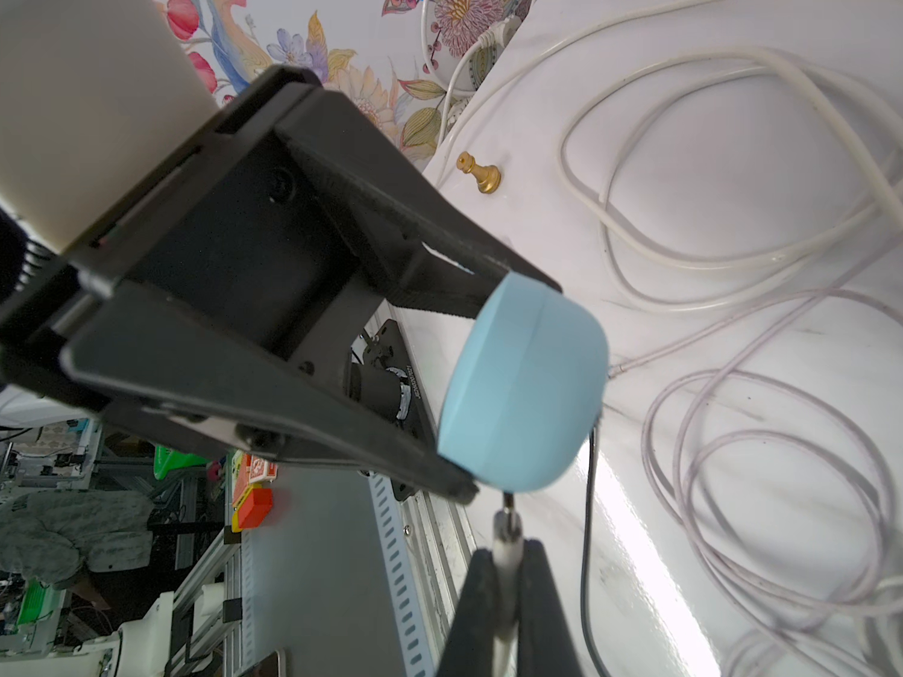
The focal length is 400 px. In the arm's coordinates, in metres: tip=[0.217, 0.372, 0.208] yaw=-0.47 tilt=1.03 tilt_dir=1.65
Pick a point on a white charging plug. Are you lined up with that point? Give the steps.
White charging plug: pixel (507, 526)
Going straight down, the gripper lands at: (707, 539)
Error right in the picture ≈ 0.012 m (measured parallel to the ground, though from here the point appears left of the landing spot)
Error up in the picture ≈ 0.010 m
Picture right, in the arm's axes = (cos(yaw), sin(yaw)) = (cos(-0.47), sin(-0.47)) = (0.892, -0.453)
Picture up, in the arm's axes = (-sin(yaw), cos(yaw)) = (0.453, 0.892)
Move = error right × picture right + error up × picture up = 0.012 × (0.892, -0.453) + 0.010 × (0.453, 0.892) = (0.015, 0.003) m
Target = tip + move = (0.217, 0.372) + (0.015, 0.003) = (0.232, 0.375) m
Length of the move = √(0.015² + 0.003²) = 0.015 m
Lined up (within 0.02 m)? 0.015 < 0.02, so yes
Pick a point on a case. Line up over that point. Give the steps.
Case: pixel (524, 385)
Going straight down, the gripper lands at: (707, 539)
Error right in the picture ≈ 0.028 m (measured parallel to the ground, though from here the point appears left of the landing spot)
Error up in the picture ≈ 0.033 m
Picture right, in the arm's axes = (cos(yaw), sin(yaw)) = (cos(-0.47), sin(-0.47)) = (0.892, -0.453)
Picture up, in the arm's axes = (-sin(yaw), cos(yaw)) = (0.453, 0.892)
Move = error right × picture right + error up × picture up = 0.028 × (0.892, -0.453) + 0.033 × (0.453, 0.892) = (0.040, 0.017) m
Target = tip + move = (0.217, 0.372) + (0.040, 0.017) = (0.257, 0.389) m
Length of the move = √(0.040² + 0.017²) = 0.043 m
Lined up before moving (within 0.02 m)? 0.043 ≥ 0.02, so no
